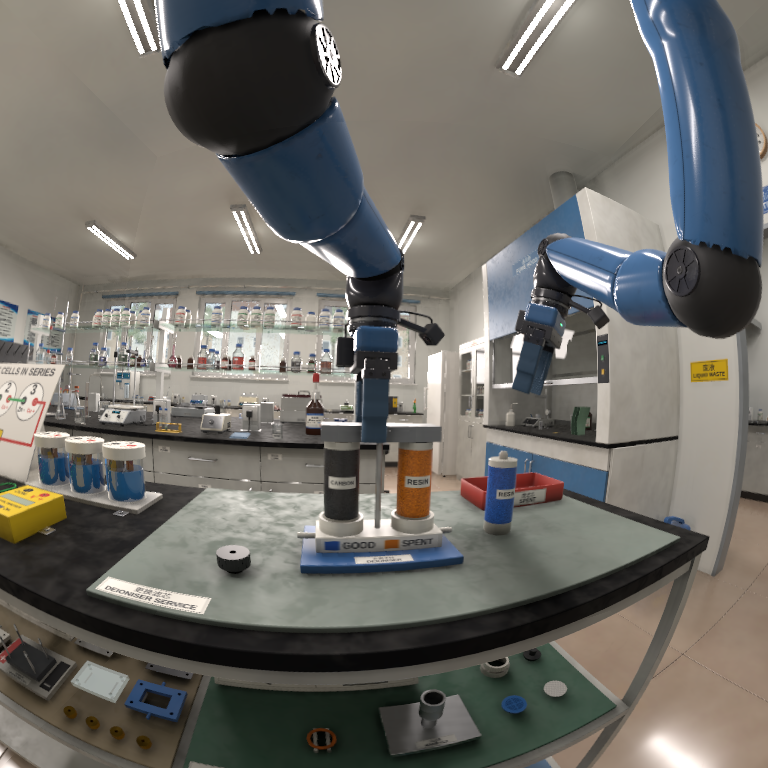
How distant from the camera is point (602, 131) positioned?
1.646 m

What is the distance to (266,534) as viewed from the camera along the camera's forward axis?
0.444m

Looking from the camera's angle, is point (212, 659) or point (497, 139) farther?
point (497, 139)

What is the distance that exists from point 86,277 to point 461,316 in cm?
707.6

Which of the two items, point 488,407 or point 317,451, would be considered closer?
point 317,451

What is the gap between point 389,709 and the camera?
0.414m

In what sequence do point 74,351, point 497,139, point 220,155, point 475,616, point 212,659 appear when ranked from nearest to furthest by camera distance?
point 220,155 → point 212,659 → point 475,616 → point 497,139 → point 74,351

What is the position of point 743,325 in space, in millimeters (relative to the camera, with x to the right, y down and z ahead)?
(281, -46, 150)

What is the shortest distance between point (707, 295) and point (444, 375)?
14.239 feet

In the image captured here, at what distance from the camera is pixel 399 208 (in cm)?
328.0

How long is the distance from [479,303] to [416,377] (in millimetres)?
1762

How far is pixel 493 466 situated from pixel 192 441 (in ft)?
4.631

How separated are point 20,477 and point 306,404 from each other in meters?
2.091

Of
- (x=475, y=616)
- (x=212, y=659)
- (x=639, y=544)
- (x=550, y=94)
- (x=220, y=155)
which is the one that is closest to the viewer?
(x=220, y=155)

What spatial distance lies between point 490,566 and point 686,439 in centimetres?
217.4

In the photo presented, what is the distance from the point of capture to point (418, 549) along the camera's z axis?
0.397m

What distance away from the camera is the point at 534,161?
2.230m

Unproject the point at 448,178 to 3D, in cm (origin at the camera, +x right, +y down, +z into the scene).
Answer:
(59.8, -190.5, 267.2)

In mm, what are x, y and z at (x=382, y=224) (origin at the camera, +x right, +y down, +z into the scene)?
(-1, -153, 297)

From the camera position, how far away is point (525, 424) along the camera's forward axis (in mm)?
2659

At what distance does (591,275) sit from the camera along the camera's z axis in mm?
332

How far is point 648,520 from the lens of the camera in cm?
44.6

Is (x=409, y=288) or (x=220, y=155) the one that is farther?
(x=409, y=288)
